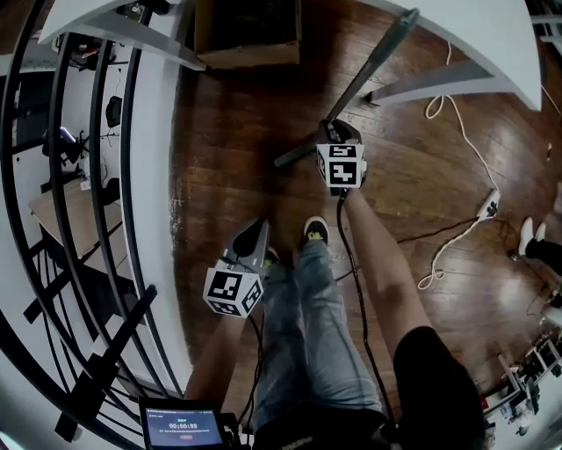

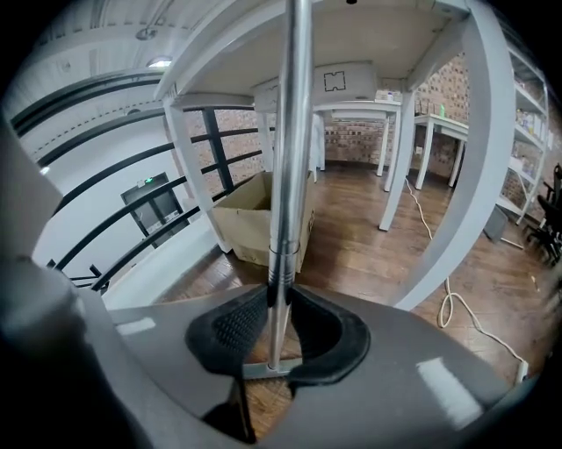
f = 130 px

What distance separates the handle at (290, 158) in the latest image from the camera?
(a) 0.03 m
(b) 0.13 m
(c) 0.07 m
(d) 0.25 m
c
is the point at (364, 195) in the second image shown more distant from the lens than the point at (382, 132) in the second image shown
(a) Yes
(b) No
b
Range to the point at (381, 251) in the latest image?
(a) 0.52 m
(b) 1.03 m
a
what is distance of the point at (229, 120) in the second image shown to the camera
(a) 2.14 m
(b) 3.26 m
a
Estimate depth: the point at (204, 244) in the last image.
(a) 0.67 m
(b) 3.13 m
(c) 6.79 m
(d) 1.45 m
a
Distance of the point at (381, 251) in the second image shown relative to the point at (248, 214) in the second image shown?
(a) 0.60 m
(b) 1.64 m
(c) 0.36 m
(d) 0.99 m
a
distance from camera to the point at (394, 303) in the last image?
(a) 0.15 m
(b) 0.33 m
b
